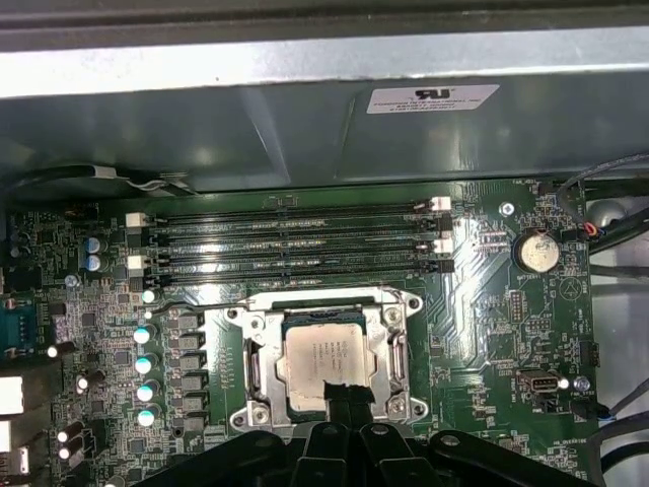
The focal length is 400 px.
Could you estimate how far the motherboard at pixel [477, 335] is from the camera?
approximately 21.4 cm
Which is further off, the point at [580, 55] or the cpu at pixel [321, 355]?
the cpu at pixel [321, 355]
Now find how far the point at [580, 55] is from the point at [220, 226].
approximately 17.6 cm
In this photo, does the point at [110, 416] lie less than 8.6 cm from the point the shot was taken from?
no
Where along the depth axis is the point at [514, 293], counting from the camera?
approximately 21.5 cm
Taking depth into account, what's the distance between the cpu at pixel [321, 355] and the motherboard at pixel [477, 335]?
approximately 8.4 cm
